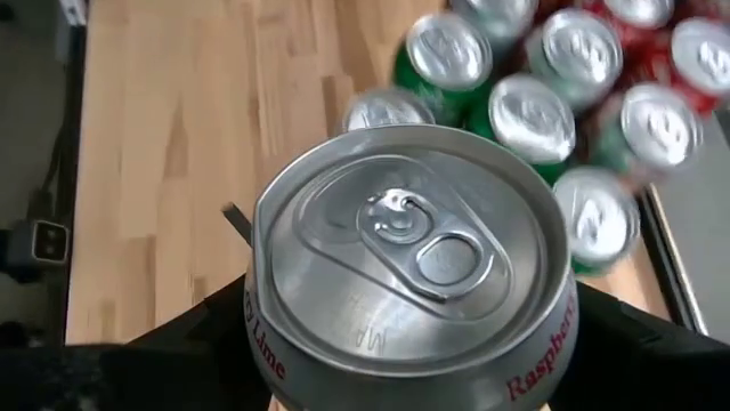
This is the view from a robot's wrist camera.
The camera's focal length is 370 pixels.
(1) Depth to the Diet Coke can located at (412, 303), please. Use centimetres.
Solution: Approximately 6.2 cm.
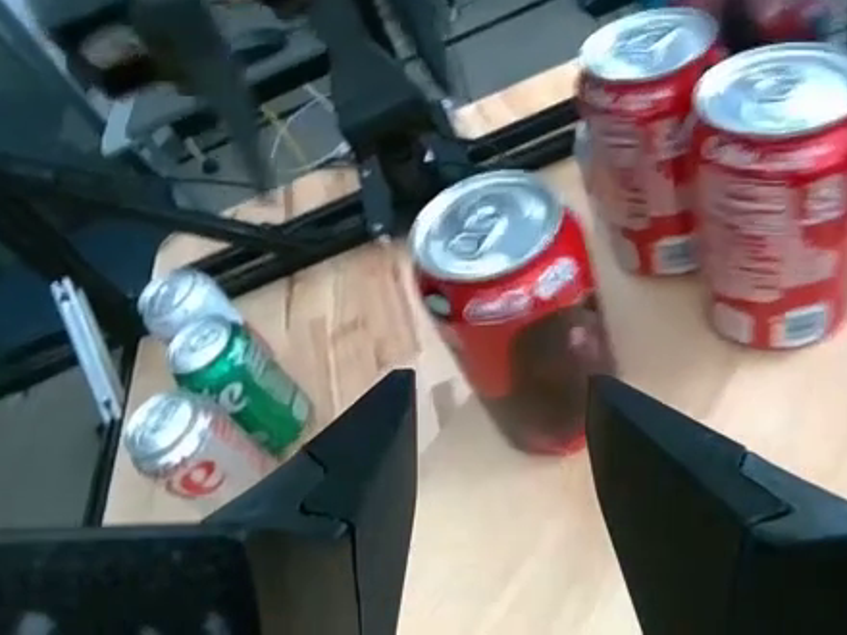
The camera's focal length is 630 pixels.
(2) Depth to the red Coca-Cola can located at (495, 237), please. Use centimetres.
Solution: Approximately 22.0 cm.
